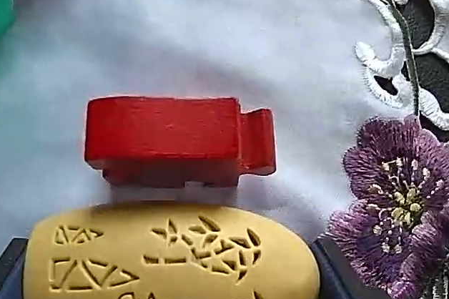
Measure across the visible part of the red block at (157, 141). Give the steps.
Real size ≈ 4.6 cm
Opposite edges: (84, 141), (274, 141)
Size in the image = 274 − 84 = 190 px
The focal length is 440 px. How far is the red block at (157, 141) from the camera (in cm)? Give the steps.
Distance from the camera = focal length × real size ÷ size in the image = 440 × 4.6 ÷ 190 = 10.7 cm
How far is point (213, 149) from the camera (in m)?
0.098
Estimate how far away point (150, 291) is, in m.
0.093
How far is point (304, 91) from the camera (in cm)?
13.4
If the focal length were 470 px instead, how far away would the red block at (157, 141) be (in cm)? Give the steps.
Distance from the camera = focal length × real size ÷ size in the image = 470 × 4.6 ÷ 190 = 11.4 cm
